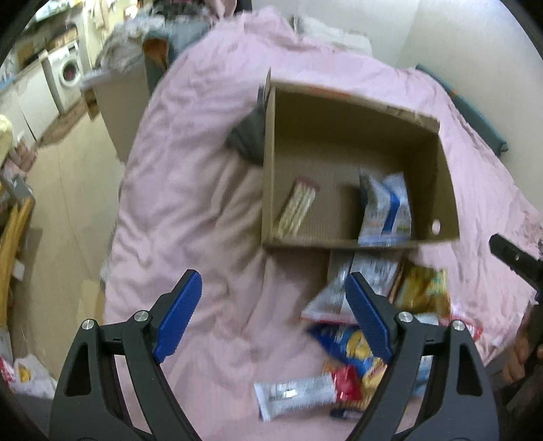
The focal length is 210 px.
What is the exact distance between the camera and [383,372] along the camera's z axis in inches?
5.59

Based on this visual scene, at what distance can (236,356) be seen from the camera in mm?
186

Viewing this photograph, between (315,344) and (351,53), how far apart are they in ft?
3.883

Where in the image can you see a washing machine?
(70, 73)

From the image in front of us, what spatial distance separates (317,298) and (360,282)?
0.120m

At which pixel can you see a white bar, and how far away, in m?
(294,395), 0.161 m

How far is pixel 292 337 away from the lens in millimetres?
205

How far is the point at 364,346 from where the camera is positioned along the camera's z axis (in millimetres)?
175

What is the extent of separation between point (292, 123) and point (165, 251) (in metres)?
0.243

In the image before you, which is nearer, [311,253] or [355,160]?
[311,253]

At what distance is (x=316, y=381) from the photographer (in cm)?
15.8

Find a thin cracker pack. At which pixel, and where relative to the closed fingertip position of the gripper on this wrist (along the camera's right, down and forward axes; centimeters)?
(297, 209), offset (3.4, -4.7, 15.3)

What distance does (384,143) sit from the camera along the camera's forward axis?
0.309 metres

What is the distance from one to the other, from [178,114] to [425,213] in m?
0.483

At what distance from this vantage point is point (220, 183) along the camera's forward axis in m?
0.303

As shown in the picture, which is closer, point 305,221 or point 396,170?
point 305,221

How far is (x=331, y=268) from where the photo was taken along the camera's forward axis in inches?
9.13

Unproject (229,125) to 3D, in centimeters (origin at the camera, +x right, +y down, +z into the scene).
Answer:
(-8.1, -17.3, 35.9)

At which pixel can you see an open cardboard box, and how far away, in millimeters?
(441,190), 252 millimeters

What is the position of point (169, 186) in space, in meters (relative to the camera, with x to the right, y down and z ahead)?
(-0.154, -0.047, 0.285)

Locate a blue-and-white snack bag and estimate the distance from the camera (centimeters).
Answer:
(385, 210), 26.3 centimeters

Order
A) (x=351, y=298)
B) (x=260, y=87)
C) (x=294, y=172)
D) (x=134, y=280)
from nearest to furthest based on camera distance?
(x=351, y=298), (x=134, y=280), (x=294, y=172), (x=260, y=87)

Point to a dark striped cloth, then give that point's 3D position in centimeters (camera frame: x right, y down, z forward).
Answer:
(246, 136), at (-4.4, -13.7, 33.0)
